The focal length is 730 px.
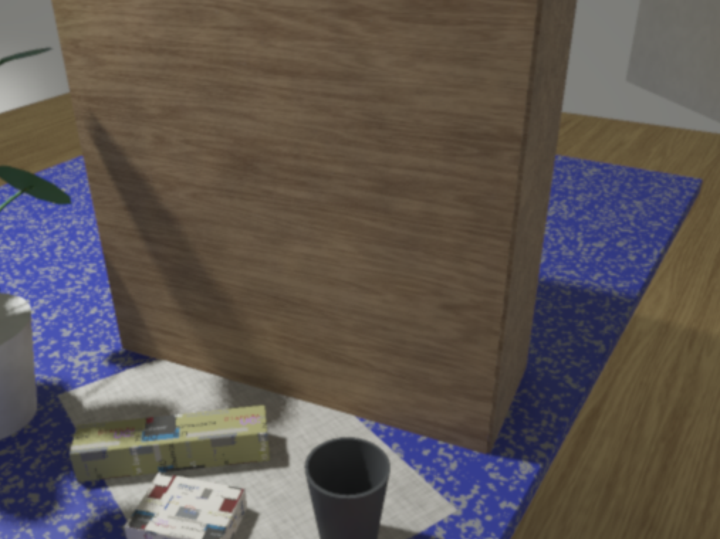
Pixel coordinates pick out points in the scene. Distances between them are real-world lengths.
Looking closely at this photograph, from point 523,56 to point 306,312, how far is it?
13.66 inches

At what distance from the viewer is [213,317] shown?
84.0cm

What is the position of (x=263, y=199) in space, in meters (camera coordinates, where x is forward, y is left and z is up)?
(0.736, 0.098, 0.071)

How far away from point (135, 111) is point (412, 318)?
357mm

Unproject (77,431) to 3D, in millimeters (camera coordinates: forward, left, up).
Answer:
(734, 292, -168)

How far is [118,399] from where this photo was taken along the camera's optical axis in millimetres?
844

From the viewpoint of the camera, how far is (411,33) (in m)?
0.601

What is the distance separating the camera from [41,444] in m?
0.774

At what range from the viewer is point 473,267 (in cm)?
67.3

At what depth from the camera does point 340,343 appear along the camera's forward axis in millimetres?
780

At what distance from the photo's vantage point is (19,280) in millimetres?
1099

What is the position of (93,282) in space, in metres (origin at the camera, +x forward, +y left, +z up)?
(1.090, 0.406, -0.021)

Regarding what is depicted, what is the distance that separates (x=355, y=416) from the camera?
0.818 m

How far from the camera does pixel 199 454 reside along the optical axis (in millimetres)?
734
